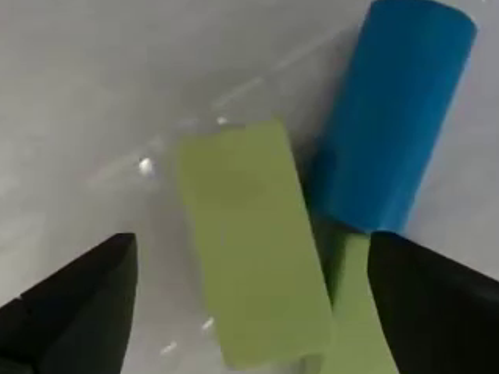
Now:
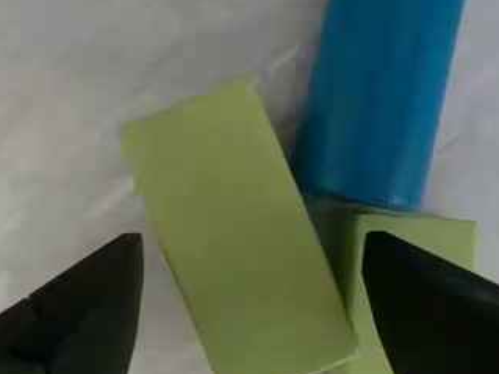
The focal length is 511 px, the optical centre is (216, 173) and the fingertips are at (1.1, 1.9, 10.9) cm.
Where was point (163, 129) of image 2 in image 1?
[205, 153]
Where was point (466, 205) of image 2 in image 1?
[440, 235]
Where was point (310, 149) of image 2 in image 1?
[321, 179]
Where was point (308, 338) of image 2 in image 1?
[298, 327]
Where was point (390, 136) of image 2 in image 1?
[385, 178]
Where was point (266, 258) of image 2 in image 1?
[274, 262]
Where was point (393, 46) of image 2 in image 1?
[396, 108]
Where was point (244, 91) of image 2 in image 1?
[276, 130]
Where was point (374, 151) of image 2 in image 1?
[371, 188]
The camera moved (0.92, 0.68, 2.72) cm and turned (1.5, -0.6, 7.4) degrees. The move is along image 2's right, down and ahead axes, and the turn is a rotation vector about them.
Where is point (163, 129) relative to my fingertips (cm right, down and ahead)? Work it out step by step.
In image 1: (205, 153)
Lens distortion: small
Corrected for the turn = (205, 153) rotated by (-1.5, 0.6, -7.4) degrees = (209, 168)
Parallax in x = 209 - 163 = 46 px
Pixels from centre = 209 - 216 = -7 px
Depth = (focal length * move right - pixels from centre * move ahead) / parallax = (511 * 0.92 - (-7) * 2.72) / 46 = (470.12 - (-19.04)) / 46 = 489.16 / 46 = 10.6 cm
Right of the camera = (x - centre x) * depth / focal length = (163 - 216) * 10.6 / 511 = -1.1 cm
Down from the camera = (y - centre y) * depth / focal length = (129 - 173) * 10.6 / 511 = -0.9 cm
From the fingertips = (right, down, depth) - fingertips = (-1.1, -0.9, 10.6) - (1.1, 1.9, 10.9) = (-2.2, -2.8, -0.3) cm
Is that point where the fingertips would close? no
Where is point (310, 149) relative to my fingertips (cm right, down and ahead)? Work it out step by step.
In image 1: (321, 179)
Lens distortion: small
Corrected for the turn = (321, 179) rotated by (-1.5, 0.6, -7.4) degrees = (327, 178)
Parallax in y = 178 - 149 = 29 px
Pixels from centre = 178 - 173 = 5 px
Depth = (focal length * move down - pixels from centre * move ahead) / parallax = (511 * 0.68 - 5 * 2.72) / 29 = (347.48 - 13.6) / 29 = 333.88 / 29 = 11.5 cm
Right of the camera = (x - centre x) * depth / focal length = (310 - 216) * 11.5 / 511 = 2.1 cm
Down from the camera = (y - centre y) * depth / focal length = (149 - 173) * 11.5 / 511 = -0.5 cm
From the fingertips = (right, down, depth) - fingertips = (2.1, -0.5, 11.5) - (1.1, 1.9, 10.9) = (1.0, -2.4, 0.6) cm
Is that point where the fingertips would close? no
